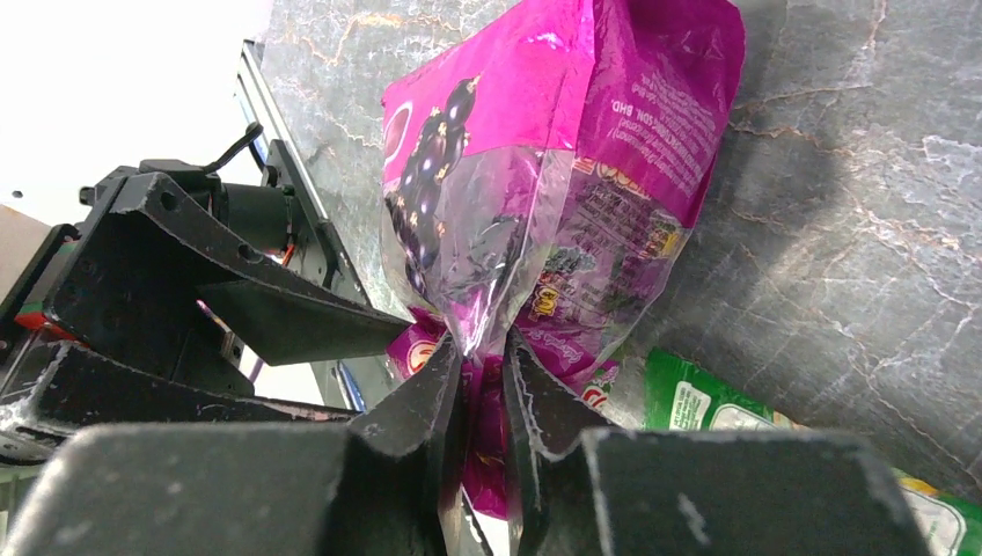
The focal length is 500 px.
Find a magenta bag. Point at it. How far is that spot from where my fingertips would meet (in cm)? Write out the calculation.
Where the fingertips would meet: pixel (483, 336), depth: about 15.0 cm
Magenta bag: pixel (557, 124), depth: about 11.2 cm
Ahead = object depth - fingertip depth = 11.2 - 15.0 = -3.8 cm
Right of the fingertips: about 1.7 cm
Down from the fingertips: about -5.2 cm
Distance = sqrt(ahead^2 + right^2 + down^2) = sqrt((-3.8)^2 + 1.7^2 + (-5.2)^2) = 6.7 cm
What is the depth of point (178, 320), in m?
0.185
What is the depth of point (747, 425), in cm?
14.5
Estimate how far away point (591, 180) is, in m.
0.116
